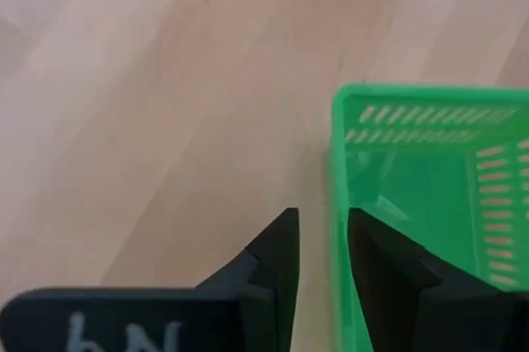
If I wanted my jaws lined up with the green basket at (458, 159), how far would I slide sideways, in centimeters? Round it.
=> 9 cm right
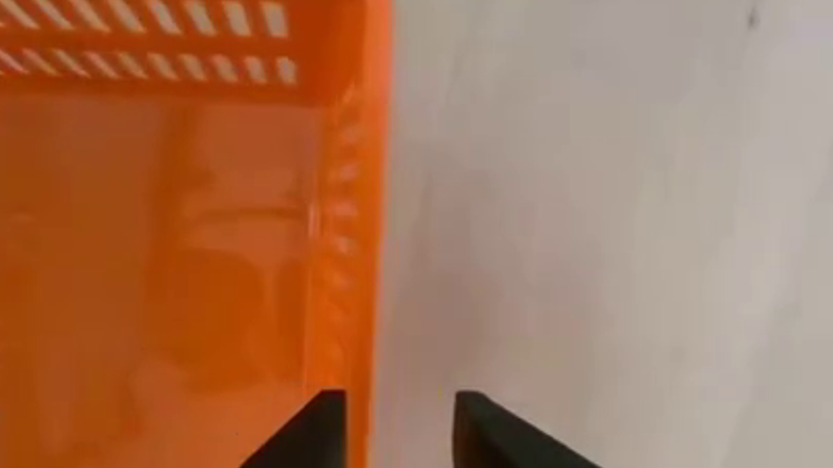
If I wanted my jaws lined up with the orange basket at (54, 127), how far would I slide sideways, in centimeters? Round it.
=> 8 cm left
